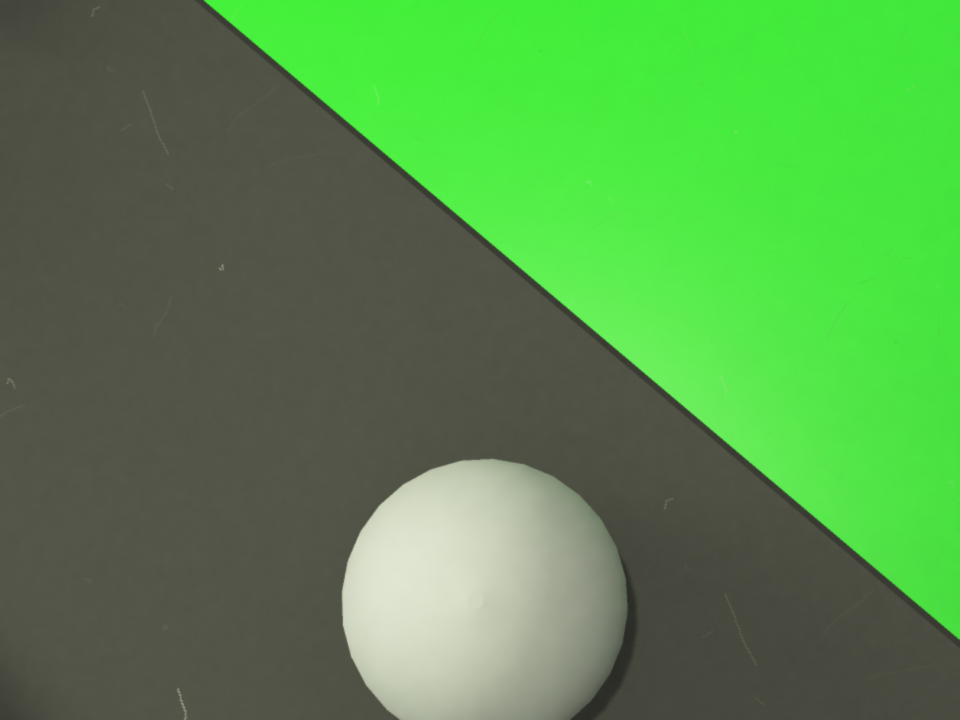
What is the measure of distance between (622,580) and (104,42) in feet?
0.69

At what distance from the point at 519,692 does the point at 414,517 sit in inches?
1.81

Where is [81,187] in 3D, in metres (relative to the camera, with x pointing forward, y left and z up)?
(0.467, 0.109, 0.047)

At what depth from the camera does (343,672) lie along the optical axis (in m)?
0.44

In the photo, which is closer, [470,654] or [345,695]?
[470,654]

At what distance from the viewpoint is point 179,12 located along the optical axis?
473 mm

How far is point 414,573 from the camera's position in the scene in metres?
0.38

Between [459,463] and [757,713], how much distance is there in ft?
0.34

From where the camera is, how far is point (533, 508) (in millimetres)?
387

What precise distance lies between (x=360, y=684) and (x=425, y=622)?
0.07 m

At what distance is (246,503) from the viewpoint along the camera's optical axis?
17.75 inches

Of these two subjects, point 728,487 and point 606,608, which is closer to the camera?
point 606,608

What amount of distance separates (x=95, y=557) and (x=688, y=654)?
15.8cm

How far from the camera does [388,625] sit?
383 millimetres

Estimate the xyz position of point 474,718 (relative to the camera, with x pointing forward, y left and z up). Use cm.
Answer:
(38.3, 0.1, -8.1)

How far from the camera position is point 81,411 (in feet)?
1.50

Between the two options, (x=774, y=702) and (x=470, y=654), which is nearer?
(x=470, y=654)

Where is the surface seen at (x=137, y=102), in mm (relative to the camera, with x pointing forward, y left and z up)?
(470, 95, 71)

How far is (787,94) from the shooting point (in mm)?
1430

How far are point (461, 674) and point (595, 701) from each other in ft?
0.23

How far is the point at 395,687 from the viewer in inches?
15.23
